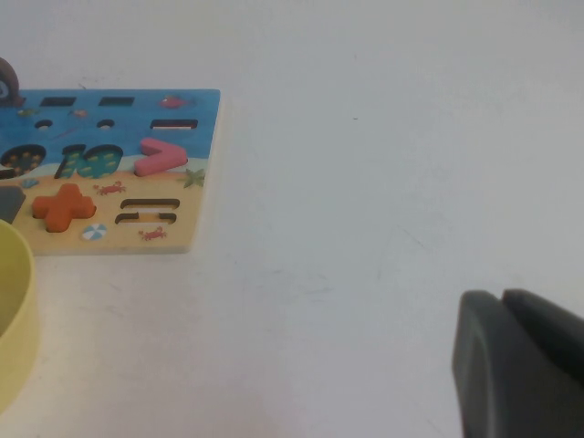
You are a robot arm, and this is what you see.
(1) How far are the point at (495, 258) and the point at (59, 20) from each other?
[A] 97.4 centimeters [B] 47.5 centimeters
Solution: [B]
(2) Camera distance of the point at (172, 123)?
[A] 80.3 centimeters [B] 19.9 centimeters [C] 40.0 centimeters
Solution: [C]
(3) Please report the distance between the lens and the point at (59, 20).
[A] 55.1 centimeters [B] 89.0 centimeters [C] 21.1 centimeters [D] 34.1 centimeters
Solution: [A]
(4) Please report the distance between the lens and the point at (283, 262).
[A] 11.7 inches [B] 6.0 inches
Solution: [A]
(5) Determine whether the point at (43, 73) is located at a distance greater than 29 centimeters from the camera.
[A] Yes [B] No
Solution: [A]
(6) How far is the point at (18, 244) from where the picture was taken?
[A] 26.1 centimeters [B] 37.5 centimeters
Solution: [A]
